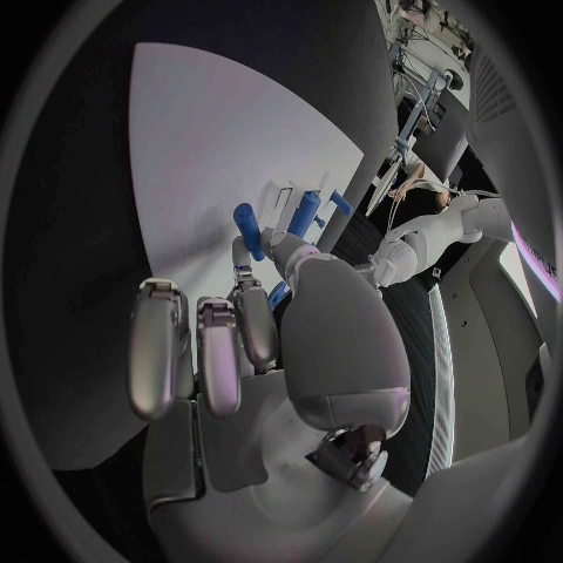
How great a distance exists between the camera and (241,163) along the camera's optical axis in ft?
0.337

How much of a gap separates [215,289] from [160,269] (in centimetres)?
8.1

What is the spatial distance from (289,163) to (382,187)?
1638 mm

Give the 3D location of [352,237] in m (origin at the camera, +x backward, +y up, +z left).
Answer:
(-1.658, 0.394, -0.861)

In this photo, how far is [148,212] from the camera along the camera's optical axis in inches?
2.80

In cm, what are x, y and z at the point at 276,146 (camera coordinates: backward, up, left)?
(-11.5, 9.1, 0.1)

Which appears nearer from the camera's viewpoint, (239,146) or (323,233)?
(239,146)

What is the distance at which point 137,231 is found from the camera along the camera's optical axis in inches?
2.97

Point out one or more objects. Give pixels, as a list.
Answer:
- small blue peg (248, 224)

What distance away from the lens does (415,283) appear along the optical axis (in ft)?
6.889

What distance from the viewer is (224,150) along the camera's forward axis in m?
0.087

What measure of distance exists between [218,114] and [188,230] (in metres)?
0.067

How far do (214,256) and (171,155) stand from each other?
8.7cm

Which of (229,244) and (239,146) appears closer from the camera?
(239,146)

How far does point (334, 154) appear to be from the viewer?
0.192 meters

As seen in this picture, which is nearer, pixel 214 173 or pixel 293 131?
pixel 214 173

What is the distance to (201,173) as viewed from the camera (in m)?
0.084

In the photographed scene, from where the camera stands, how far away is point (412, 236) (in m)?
0.330
